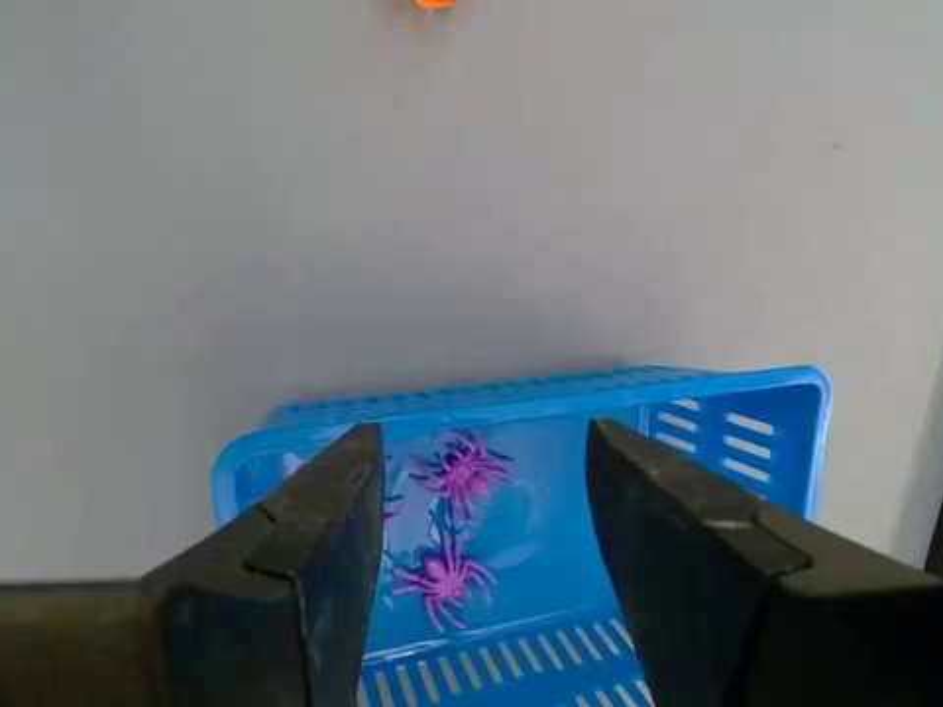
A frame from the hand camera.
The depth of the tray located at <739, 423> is 185 millimetres.
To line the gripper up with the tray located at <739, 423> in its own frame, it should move 82 millimetres right and 29 millimetres down.
